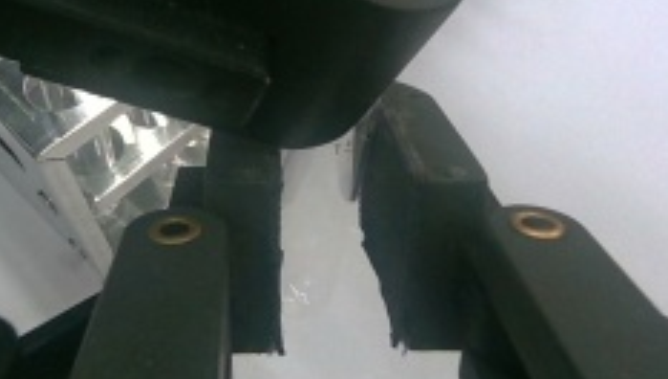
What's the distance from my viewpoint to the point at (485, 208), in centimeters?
It's 8.0 centimeters away.
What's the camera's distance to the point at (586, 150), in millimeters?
242 millimeters or so.
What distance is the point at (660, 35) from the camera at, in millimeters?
Estimated at 277 millimeters.
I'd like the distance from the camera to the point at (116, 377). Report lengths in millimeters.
Its depth is about 52 millimeters.
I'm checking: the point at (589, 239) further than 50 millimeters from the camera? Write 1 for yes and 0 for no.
1
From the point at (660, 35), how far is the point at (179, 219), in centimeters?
I get 26.8 centimeters.
